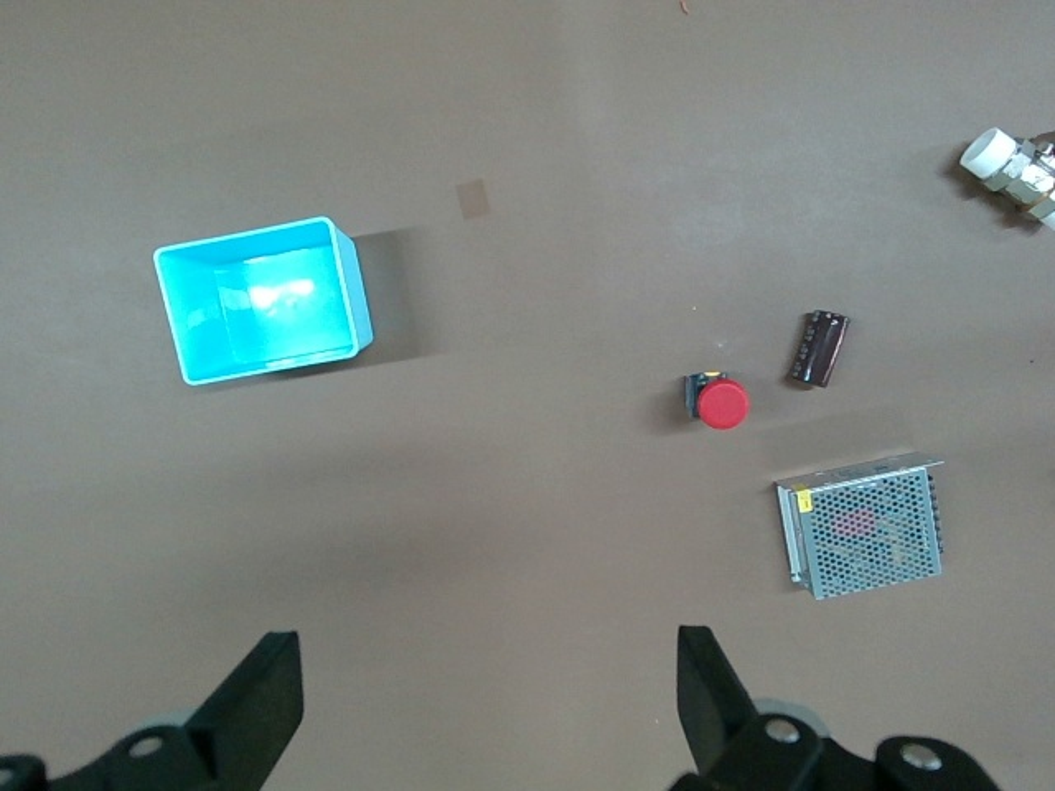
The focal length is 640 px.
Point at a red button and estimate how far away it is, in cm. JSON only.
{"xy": [722, 404], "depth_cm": 48.9}
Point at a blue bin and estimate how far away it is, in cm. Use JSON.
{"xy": [261, 300], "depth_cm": 56.4}
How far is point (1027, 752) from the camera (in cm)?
59.9
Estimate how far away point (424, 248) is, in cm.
55.3
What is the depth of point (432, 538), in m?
0.59
